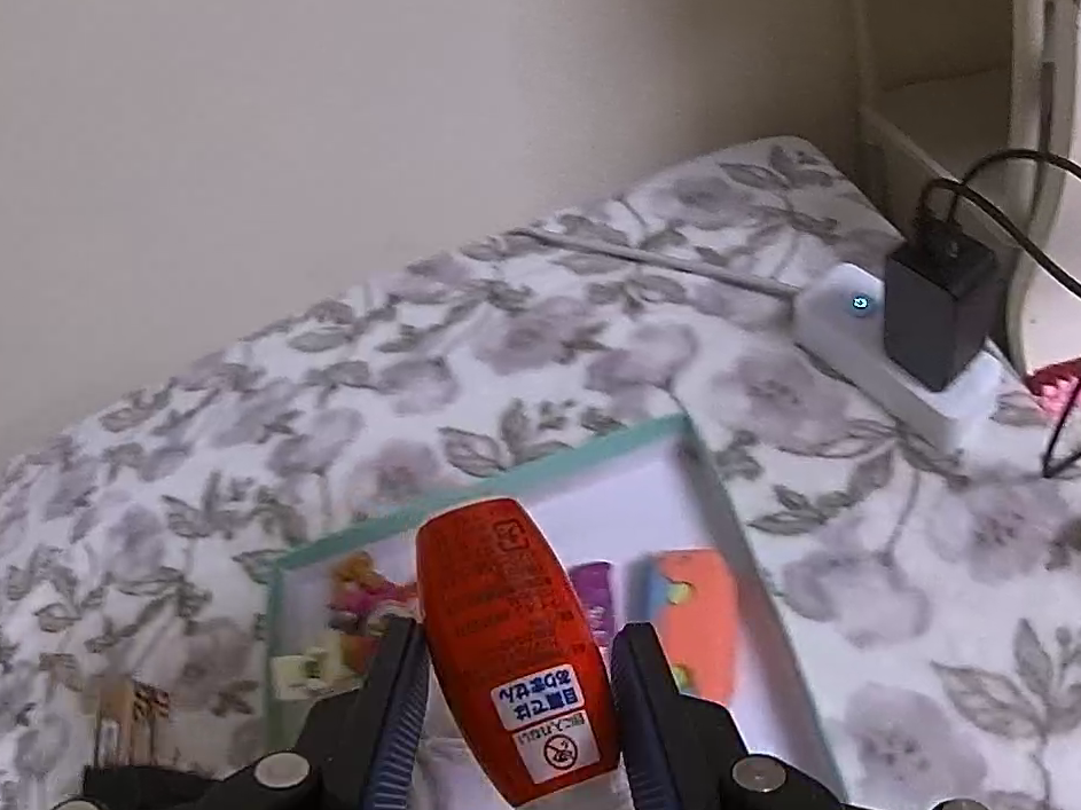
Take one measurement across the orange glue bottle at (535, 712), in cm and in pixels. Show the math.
Actual size ≈ 2.5 cm
Edge pixels: (467, 742), (607, 682)
Size in pixels = √((607 - 467)² + (742 - 682)²) = 152 px
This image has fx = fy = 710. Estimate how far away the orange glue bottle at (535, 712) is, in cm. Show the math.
Distance from the camera = focal length × actual size / size in pixels = 710 × 2.5 / 152 = 11.7 cm
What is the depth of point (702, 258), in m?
0.437
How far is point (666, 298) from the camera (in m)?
0.424
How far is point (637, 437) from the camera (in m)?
0.341
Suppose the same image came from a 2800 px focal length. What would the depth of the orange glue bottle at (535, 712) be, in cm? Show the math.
Distance from the camera = focal length × actual size / size in pixels = 2800 × 2.5 / 152 = 46.1 cm
